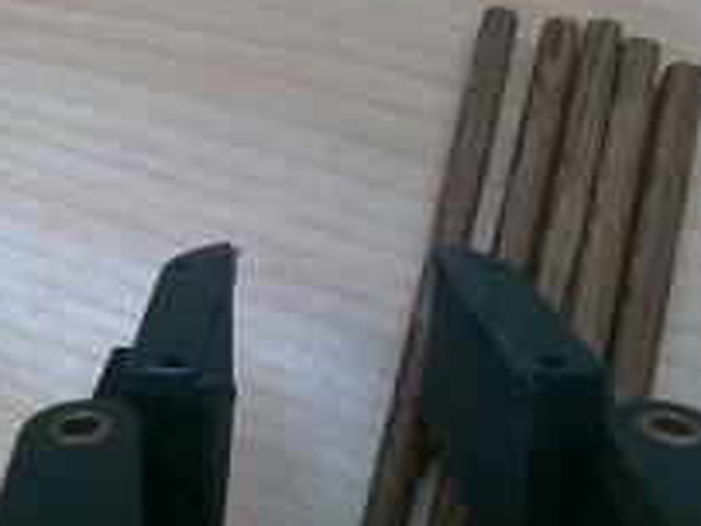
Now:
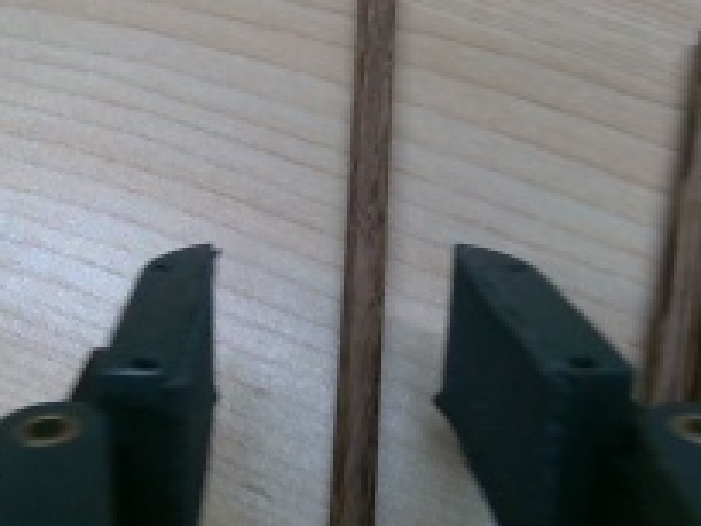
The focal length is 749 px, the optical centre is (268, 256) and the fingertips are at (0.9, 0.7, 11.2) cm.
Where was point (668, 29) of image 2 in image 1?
[517, 28]
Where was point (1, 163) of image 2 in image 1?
out of view
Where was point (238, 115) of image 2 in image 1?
[99, 132]
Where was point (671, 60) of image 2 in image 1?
[514, 58]
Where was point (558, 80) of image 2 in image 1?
[405, 84]
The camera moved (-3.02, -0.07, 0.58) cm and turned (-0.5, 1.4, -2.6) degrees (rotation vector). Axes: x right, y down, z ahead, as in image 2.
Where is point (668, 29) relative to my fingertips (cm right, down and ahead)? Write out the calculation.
Match in image 1: (517, 28)
Lens distortion: small
With the camera's turn undone = (517, 28) rotated by (0.5, -1.4, 2.6) degrees = (508, 34)
Shift in x = 508 − 668 = -160 px
Pixels from centre = 508 − 268 = 240 px
Depth = (focal length × move right − pixels from centre × move ahead) / shift = (749 × (-3.02) − 240 × 0.58) / (-160) = (-2261.98 − 139.2) / (-160) = -2401.18 / (-160) = 15.0 cm
Right of the camera = (x − centre x) × depth / focal length = (668 − 268) × 15.0 / 749 = 8.0 cm
Down from the camera = (y − centre y) × depth / focal length = (29 − 256) × 15.0 / 749 = -4.5 cm
Offset = (right, down, depth) − fingertips = (8.0, -4.5, 15.0) − (0.9, 0.7, 11.2) = (7.1, -5.2, 3.8) cm
If I closed now, would that point be between the fingertips? no
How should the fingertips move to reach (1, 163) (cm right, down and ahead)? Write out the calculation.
Match in image 1: out of view, so can't triangulate
Estimated depth ≈ 14.0 cm
Right of the camera = (x − centre x) × depth / focal length = (1 − 268) × 14.0 / 749 = -5.0 cm
Down from the camera = (y − centre y) × depth / focal length = (163 − 256) × 14.0 / 749 = -1.7 cm
Offset = (right, down, depth) − fingertips = (-5.0, -1.7, 14.0) − (0.9, 0.7, 11.2) = (-5.9, -2.4, 2.8) cm
If I closed now, would that point be between the fingertips? no
